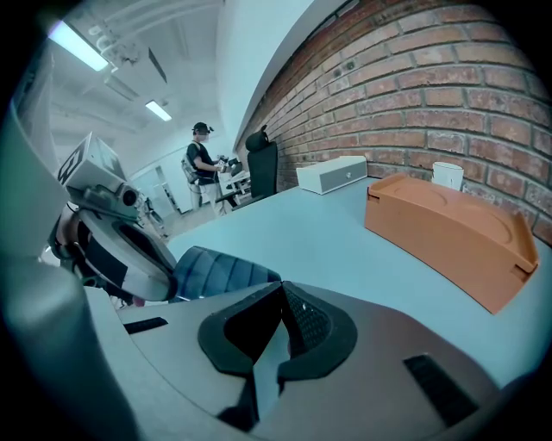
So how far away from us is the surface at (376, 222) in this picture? 18.3 cm
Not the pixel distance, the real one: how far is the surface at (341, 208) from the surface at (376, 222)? 11.9 cm
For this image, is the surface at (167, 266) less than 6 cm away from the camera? no
